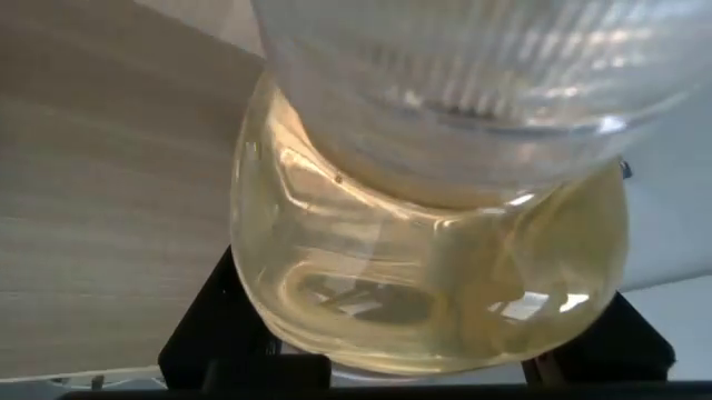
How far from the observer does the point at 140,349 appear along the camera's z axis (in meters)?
0.368

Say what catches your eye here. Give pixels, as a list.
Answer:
- yellow-liquid bottle (434,256)

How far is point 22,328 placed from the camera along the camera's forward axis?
31.3 cm

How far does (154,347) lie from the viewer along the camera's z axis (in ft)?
1.235
